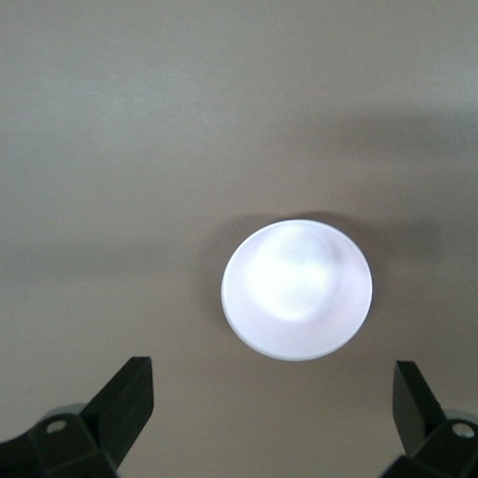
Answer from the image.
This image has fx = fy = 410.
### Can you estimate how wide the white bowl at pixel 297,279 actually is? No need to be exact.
around 5 in

